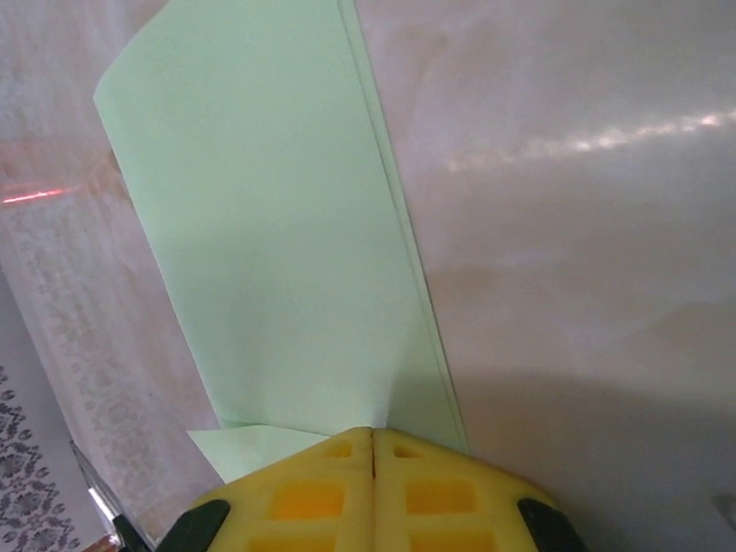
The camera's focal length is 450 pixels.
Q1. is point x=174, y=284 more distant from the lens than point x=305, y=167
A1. Yes

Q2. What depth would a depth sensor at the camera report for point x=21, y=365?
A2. 0.575 m

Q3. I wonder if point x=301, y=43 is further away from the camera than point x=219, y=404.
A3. No

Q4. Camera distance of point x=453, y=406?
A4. 0.076 m

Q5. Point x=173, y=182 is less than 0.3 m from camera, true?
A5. Yes

